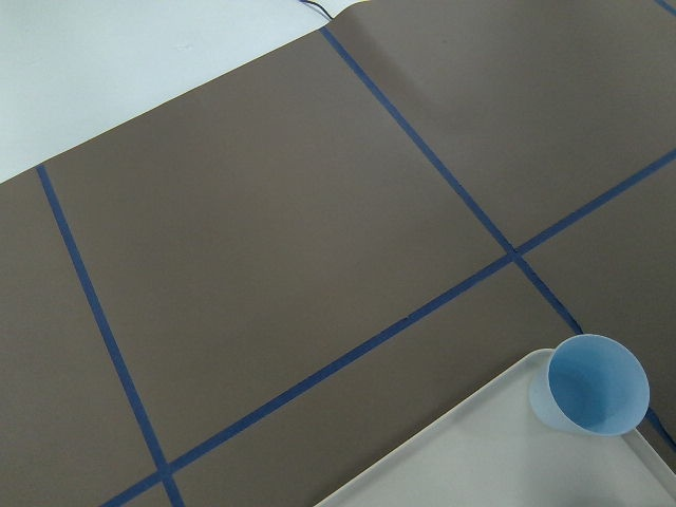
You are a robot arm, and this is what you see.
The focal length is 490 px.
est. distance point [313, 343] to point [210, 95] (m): 0.347
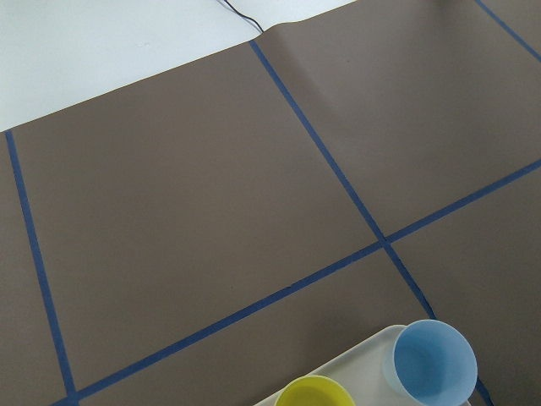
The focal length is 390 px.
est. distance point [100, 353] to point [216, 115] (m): 0.351
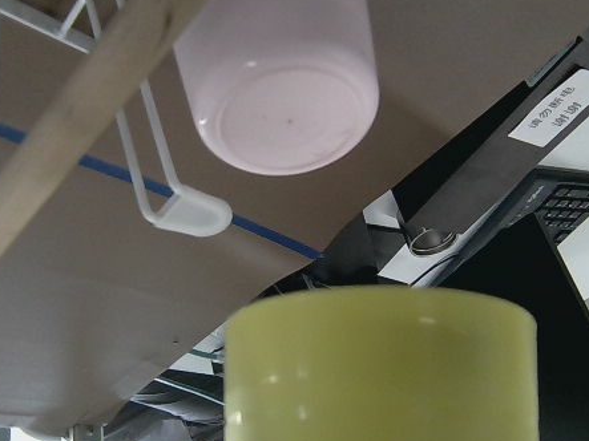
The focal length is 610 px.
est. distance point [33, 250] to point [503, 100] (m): 0.387
